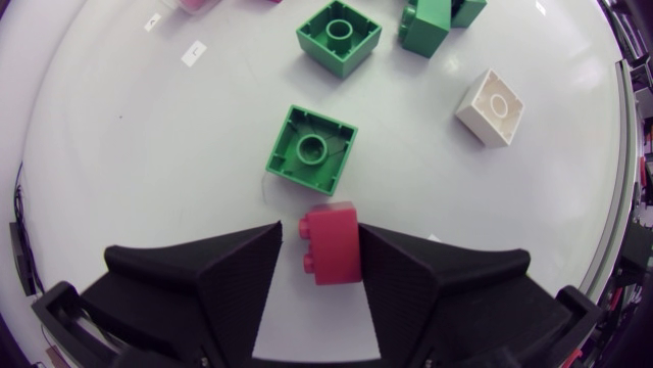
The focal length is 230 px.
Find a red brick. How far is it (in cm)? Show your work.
Location: (332, 245)
Endpoints: (308, 246), (358, 241)
Size in the image = √((358 − 308)² + (246 − 241)²) = 50 px
True size ≈ 2.0 cm
Distance = focal length × true size / size in the image = 230 × 2.0 / 50 = 9.2 cm
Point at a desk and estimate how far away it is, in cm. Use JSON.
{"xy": [143, 164], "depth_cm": 13.2}
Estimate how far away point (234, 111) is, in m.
0.13
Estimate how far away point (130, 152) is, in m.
0.13
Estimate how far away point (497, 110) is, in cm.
9.3
